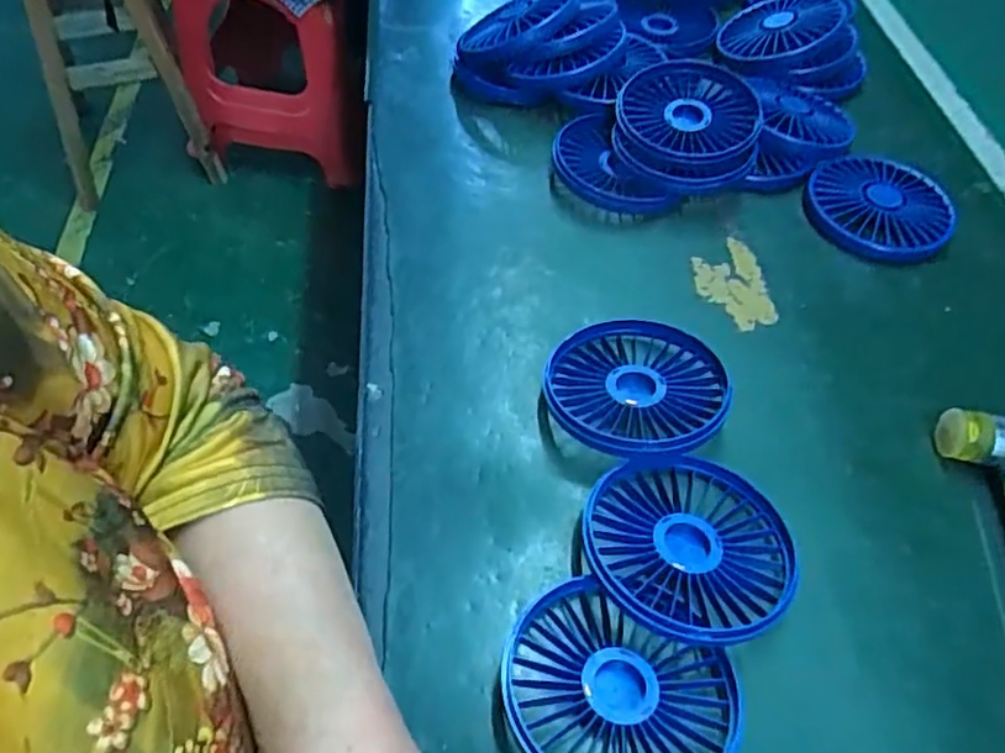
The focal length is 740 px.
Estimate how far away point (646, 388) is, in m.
0.350
